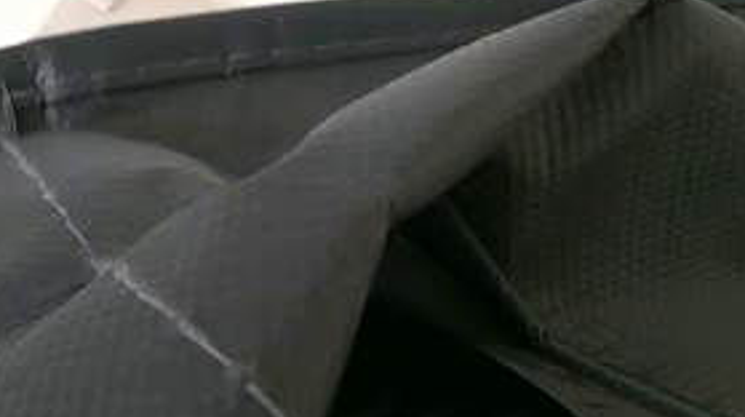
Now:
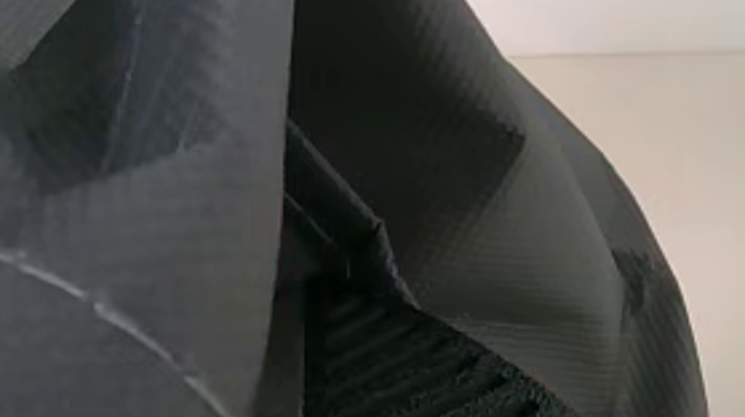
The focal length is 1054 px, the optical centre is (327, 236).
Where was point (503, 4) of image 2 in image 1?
out of view
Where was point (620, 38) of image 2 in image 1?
out of view
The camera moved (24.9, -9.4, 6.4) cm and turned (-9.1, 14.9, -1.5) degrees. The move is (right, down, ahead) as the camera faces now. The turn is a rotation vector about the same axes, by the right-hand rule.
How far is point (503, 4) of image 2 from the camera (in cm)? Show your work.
In image 1: out of view, so can't triangulate
Estimated depth ≈ 44.0 cm
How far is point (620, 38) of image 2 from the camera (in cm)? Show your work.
In image 1: out of view, so can't triangulate
Estimated depth ≈ 42.9 cm
